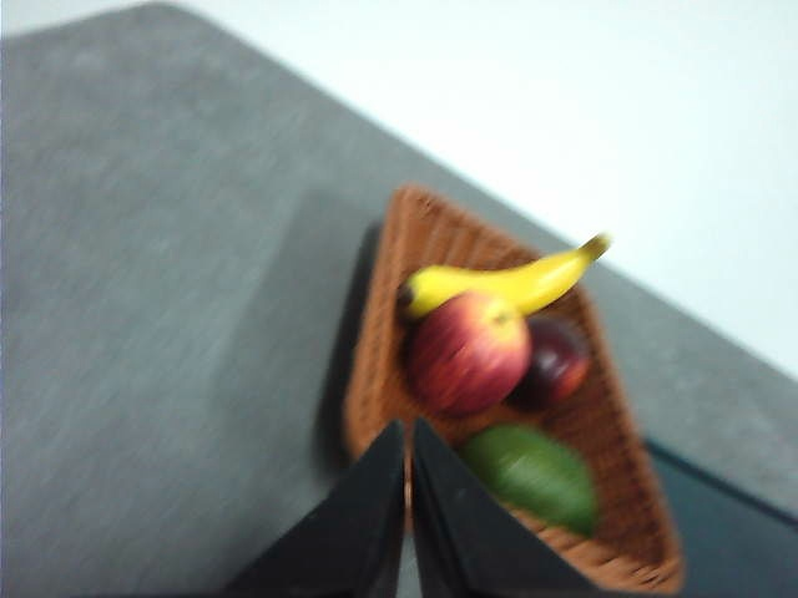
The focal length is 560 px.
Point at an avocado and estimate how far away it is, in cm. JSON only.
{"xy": [536, 474], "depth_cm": 28.7}
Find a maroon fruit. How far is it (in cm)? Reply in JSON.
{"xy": [557, 361], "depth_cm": 38.4}
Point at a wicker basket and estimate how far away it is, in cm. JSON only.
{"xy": [375, 338], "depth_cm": 29.8}
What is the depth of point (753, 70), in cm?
65.5
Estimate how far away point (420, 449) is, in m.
0.105
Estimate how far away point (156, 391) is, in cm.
28.0
